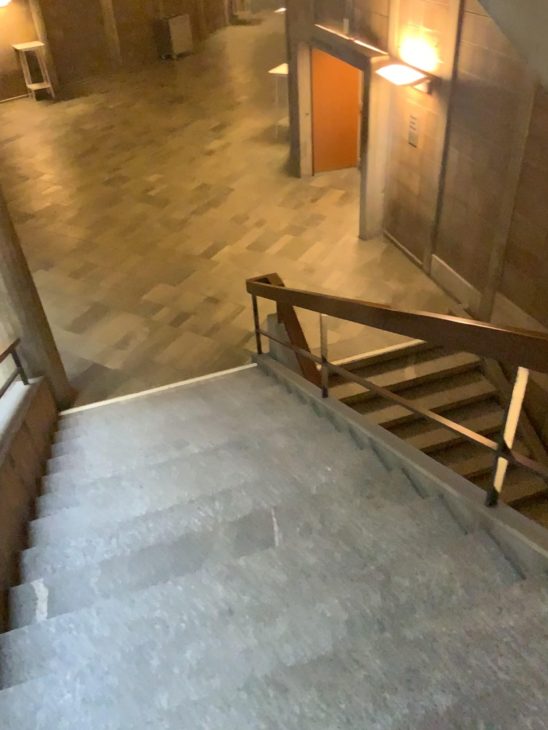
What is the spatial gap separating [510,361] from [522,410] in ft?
0.68

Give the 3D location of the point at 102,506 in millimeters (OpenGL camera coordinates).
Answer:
(-971, -799, -3489)

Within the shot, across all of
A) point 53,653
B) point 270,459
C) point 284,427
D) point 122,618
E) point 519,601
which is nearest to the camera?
point 519,601

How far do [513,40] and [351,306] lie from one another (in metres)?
1.39

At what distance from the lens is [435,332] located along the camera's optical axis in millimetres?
2486

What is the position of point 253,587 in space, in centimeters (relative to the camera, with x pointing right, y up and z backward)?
(-8, -88, -246)

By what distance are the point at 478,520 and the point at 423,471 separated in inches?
17.9

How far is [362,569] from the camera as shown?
2.42 m

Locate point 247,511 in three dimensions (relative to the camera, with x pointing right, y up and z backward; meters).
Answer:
(-0.13, -0.74, -3.09)

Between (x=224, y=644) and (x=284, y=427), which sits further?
(x=284, y=427)

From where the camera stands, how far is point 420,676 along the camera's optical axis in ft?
6.03

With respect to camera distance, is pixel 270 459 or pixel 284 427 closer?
pixel 270 459

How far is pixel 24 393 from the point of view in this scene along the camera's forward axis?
15.0 feet

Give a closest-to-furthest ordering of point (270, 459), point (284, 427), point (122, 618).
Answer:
point (122, 618) < point (270, 459) < point (284, 427)

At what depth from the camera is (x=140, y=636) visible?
2286 millimetres

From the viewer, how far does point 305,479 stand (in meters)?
3.35

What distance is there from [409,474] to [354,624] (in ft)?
3.72

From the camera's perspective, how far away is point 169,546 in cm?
288

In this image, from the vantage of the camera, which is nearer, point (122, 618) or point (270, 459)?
point (122, 618)

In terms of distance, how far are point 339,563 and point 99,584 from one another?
41.2 inches

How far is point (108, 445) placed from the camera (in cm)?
454

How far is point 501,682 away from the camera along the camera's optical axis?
1.77m

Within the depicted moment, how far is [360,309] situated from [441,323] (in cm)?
58
